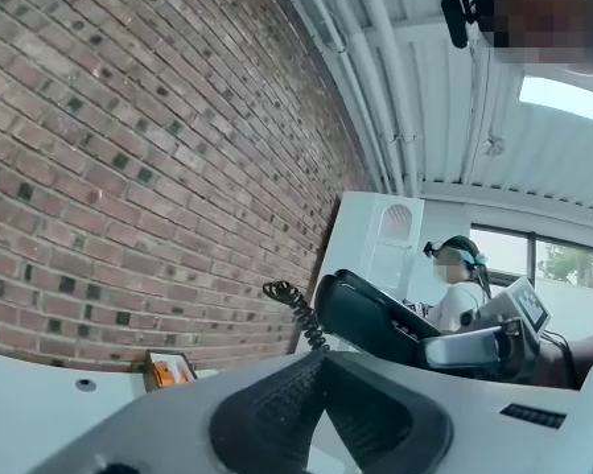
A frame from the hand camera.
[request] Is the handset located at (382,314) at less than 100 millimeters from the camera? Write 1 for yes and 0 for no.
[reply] 0
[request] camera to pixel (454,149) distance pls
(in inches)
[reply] It's about 65.0 inches away.
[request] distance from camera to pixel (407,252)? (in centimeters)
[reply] Estimated at 103.1 centimeters.
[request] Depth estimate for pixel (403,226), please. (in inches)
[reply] 43.6 inches.
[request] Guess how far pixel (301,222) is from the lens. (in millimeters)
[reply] Maybe 1155 millimeters.
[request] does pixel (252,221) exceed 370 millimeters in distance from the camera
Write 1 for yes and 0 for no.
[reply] 1
